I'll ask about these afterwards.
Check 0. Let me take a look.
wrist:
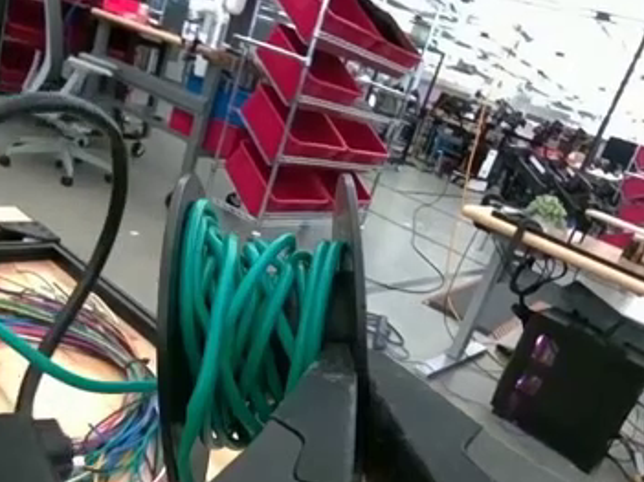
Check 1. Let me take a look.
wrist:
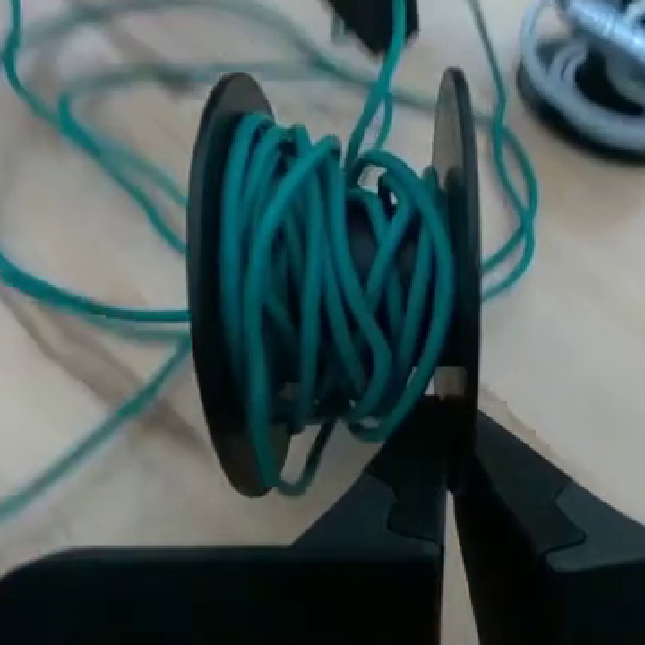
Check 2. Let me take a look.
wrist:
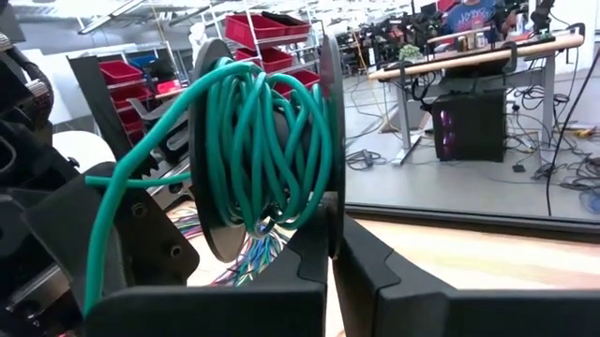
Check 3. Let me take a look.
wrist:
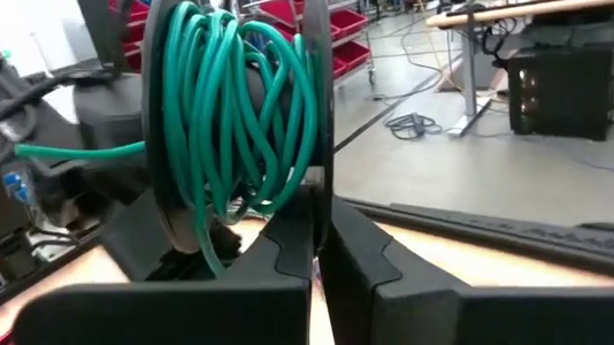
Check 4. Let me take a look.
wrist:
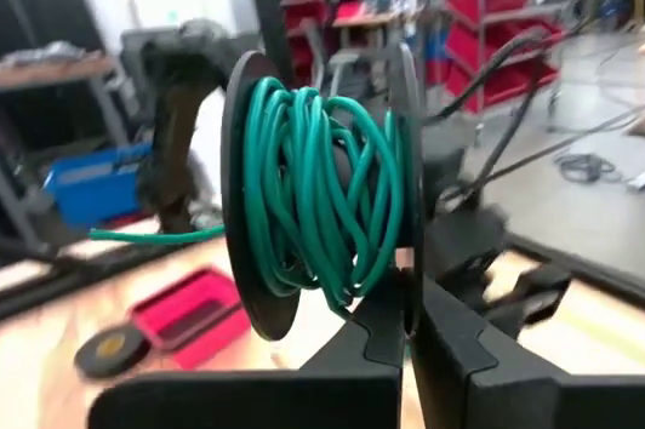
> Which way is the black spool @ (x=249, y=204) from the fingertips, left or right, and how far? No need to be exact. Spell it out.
thirty-eight millimetres left
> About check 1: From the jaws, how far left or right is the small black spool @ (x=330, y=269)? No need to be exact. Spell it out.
twenty-one millimetres left
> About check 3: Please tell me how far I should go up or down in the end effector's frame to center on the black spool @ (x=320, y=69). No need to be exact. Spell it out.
forty-one millimetres up
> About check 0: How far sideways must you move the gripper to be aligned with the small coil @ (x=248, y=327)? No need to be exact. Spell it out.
twenty millimetres left
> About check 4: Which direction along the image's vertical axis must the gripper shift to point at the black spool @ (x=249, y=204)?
up
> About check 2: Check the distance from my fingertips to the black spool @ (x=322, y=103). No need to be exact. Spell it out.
forty-two millimetres
